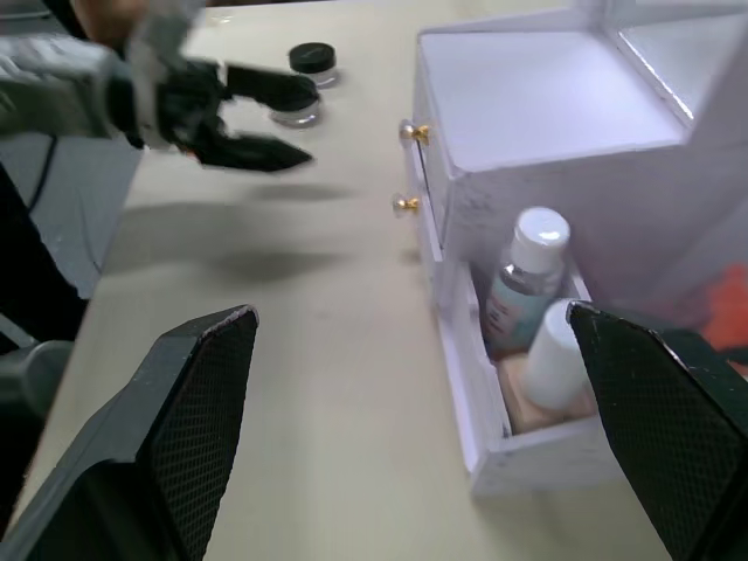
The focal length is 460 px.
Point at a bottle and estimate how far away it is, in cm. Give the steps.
Position in the image: (528, 277)
Endpoints: (494, 275), (555, 294)
Apparent span = sqrt((555 - 494)**2 + (294 - 275)**2) = 64 px
Actual span ~ 2.9 cm
Depth = focal length * actual span / apparent span = 460 * 2.9 / 64 = 20.8 cm
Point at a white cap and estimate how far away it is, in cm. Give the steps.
Position in the image: (541, 230)
Endpoints: (529, 272), (549, 210)
Apparent span = sqrt((549 - 529)**2 + (272 - 210)**2) = 65 px
Actual span ~ 2.8 cm
Depth = focal length * actual span / apparent span = 460 * 2.8 / 65 = 19.8 cm
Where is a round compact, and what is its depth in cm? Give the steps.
Position in the image: (312, 59)
Endpoints: (291, 67), (336, 63)
Apparent span = sqrt((336 - 291)**2 + (67 - 63)**2) = 45 px
Actual span ~ 4.8 cm
Depth = focal length * actual span / apparent span = 460 * 4.8 / 45 = 49.1 cm
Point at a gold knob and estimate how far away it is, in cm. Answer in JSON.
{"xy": [403, 205], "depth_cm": 31.6}
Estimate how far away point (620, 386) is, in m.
0.08
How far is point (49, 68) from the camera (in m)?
0.29
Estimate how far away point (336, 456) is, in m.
0.24
